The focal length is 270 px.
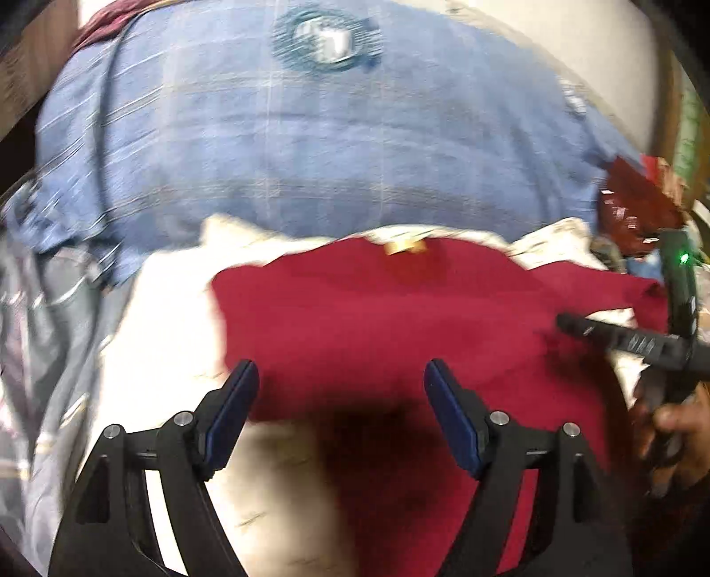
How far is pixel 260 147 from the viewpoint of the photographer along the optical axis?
1.009 ft

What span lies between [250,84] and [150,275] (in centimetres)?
28.9

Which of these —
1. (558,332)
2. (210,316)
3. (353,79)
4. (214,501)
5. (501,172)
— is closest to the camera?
(214,501)

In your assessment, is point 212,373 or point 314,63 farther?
point 314,63

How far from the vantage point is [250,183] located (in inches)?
12.60

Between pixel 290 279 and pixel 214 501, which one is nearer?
pixel 214 501

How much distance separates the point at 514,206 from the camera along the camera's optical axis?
40.4 centimetres

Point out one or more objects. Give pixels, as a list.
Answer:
- dark red patterned cloth (635, 204)

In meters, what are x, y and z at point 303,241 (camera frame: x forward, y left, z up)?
(0.364, 0.053, 0.067)

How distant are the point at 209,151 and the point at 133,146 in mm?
129

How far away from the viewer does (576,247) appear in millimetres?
430

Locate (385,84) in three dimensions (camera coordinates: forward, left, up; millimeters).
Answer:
(308, -61, 296)

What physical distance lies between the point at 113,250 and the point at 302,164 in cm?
30.7

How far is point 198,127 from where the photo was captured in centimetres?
27.8

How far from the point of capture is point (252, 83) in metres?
0.273

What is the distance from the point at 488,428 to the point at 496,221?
1.438 ft

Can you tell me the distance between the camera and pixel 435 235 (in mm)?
403

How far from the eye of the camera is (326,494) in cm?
14.9
